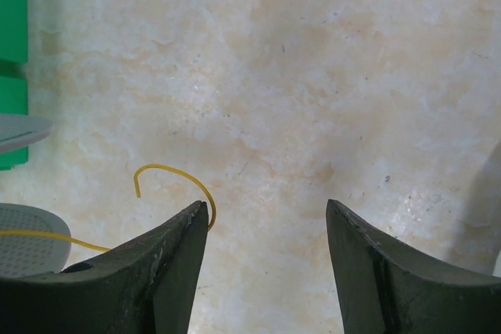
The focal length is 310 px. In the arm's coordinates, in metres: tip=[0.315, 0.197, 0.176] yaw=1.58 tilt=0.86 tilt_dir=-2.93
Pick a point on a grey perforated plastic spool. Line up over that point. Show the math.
Grey perforated plastic spool: at (4, 256)
Spot straight below the gripper: (307, 178)
Error right in the picture ≈ -0.144 m
Error up in the picture ≈ -0.032 m
Picture right, in the arm's axes = (cos(yaw), sin(yaw)) = (cos(1.58), sin(1.58)) = (-0.009, 1.000)
Picture up, in the arm's axes = (-sin(yaw), cos(yaw)) = (-1.000, -0.009)
Move = error right × picture right + error up × picture up = -0.144 × (-0.009, 1.000) + (-0.032) × (-1.000, -0.009) = (0.033, -0.144) m
New position = tip + move = (0.315, 0.197) + (0.033, -0.144) = (0.348, 0.053) m
Distance to move = √(0.033² + (-0.144)²) = 0.148 m
Lined up before the move (within 0.02 m)? 0.148 ≥ 0.02, so no
